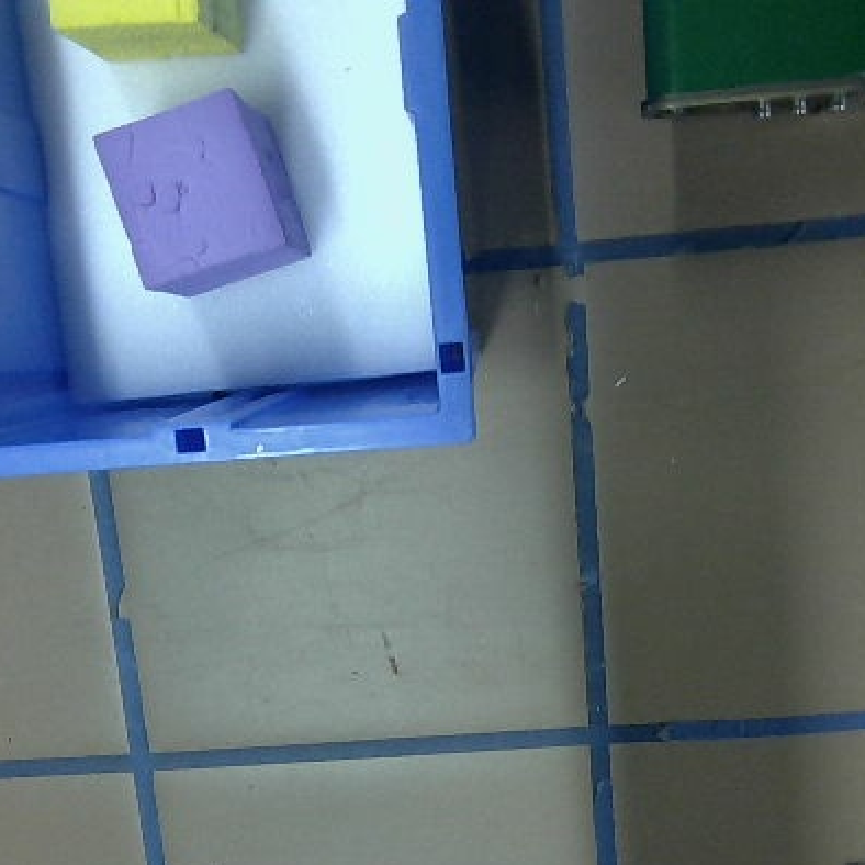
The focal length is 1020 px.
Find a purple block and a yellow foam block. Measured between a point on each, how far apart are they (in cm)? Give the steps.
Purple block: at (200, 185), depth ≈ 39.1 cm
Yellow foam block: at (132, 34), depth ≈ 39.4 cm
Offset in the image plane ≈ 6.6 cm
Depth offset = 39.4 - 39.1 = 0.3 cm
Straight-line distance = √(offset in the image plane² + depth offset²) = √(6.6² + 0.3²) = 6.6 cm
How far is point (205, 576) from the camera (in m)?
0.520
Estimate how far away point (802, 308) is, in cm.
47.2
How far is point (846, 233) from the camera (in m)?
0.464
